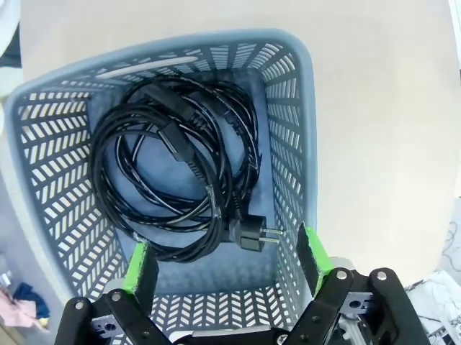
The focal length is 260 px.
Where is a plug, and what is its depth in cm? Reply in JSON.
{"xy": [248, 230], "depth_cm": 24.2}
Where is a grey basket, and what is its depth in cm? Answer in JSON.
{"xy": [47, 111], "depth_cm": 19.1}
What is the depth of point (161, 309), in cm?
31.9
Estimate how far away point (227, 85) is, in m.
0.25
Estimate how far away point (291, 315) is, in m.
0.27
